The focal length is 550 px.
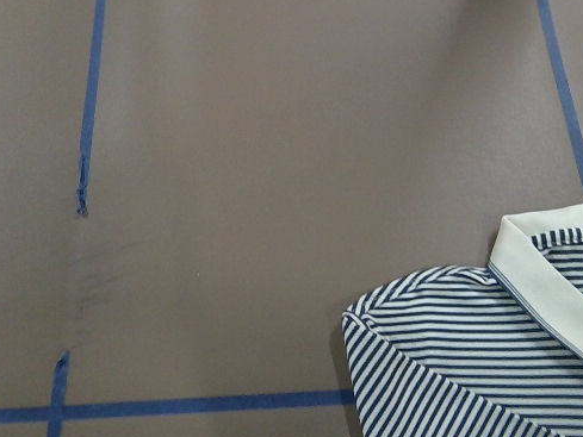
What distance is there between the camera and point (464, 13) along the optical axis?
48.9 cm

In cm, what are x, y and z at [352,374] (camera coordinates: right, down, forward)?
(4.2, 10.8, 37.7)

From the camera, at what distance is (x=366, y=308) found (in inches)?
15.56

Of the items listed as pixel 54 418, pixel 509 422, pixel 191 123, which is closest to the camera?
pixel 509 422

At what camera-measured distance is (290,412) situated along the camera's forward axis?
376 millimetres

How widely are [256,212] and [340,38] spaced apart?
177 mm

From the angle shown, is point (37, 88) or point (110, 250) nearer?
point (110, 250)

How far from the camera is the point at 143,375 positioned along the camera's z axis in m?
0.393

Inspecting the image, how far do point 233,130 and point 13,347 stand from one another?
23.3cm

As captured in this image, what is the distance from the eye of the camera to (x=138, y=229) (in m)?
0.436

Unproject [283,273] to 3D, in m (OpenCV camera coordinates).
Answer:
(-0.006, 0.041, 0.414)

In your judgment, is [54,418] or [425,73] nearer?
[54,418]

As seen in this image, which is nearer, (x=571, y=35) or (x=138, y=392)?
(x=138, y=392)

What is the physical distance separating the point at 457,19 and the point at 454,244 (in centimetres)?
20.9

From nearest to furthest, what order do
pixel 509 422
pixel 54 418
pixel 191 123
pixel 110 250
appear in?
pixel 509 422 → pixel 54 418 → pixel 110 250 → pixel 191 123

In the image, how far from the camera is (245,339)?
0.397m

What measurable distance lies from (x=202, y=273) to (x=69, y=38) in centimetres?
26.0

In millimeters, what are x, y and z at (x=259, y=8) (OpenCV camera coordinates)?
(-29, -189, 508)

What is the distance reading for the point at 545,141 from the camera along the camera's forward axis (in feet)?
1.436

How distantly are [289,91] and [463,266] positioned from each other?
0.670ft

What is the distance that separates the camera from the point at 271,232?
42.6 cm

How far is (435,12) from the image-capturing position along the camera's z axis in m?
0.492
